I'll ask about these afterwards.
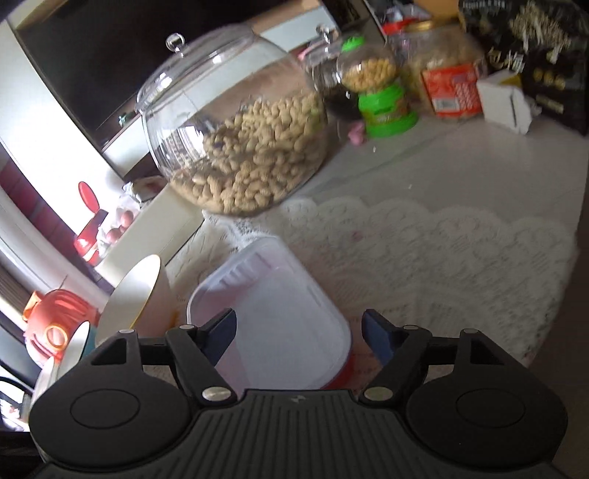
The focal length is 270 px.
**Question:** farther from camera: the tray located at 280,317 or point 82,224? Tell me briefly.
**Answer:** Point 82,224 is deeper.

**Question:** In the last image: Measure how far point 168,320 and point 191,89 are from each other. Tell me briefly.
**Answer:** Estimated: 28.7 cm.

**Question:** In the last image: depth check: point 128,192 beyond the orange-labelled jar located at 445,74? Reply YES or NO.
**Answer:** YES

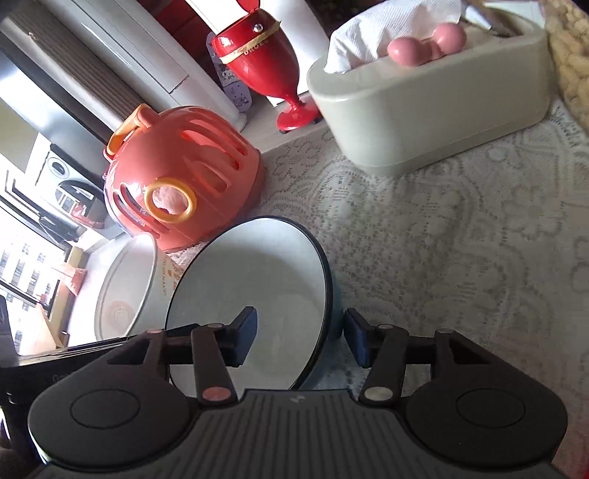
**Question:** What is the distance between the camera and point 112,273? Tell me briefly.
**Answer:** It's roughly 29.1 cm from the lens.

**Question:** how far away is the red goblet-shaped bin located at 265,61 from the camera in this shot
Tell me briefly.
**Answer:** Roughly 77.6 cm from the viewpoint.

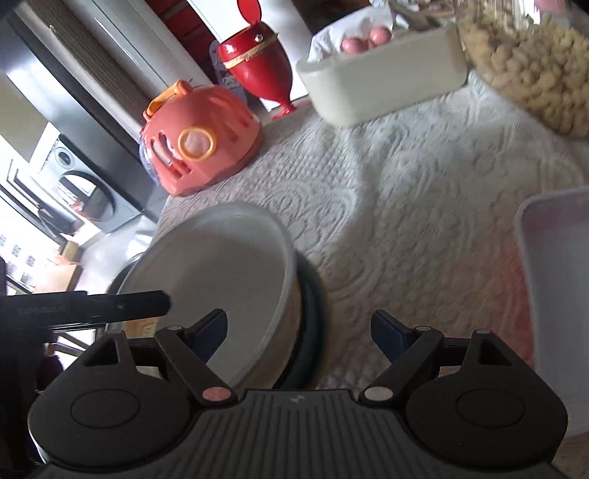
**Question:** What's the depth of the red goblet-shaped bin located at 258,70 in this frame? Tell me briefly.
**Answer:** Close to 90.8 cm.

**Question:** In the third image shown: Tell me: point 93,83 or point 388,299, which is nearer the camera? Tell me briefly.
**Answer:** It looks like point 388,299 is nearer.

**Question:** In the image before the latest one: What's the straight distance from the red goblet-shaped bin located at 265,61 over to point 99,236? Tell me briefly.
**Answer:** Somewhere around 180.4 cm.

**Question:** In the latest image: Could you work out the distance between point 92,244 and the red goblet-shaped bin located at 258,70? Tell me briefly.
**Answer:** Approximately 206.5 cm.

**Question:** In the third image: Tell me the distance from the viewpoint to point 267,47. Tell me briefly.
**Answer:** I'd estimate 83.8 cm.

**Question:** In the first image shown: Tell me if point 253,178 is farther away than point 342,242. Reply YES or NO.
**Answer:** YES

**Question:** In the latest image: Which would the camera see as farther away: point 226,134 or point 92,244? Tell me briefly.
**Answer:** Looks like point 92,244.

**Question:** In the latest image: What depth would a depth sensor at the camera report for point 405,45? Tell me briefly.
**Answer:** 23.5 cm.

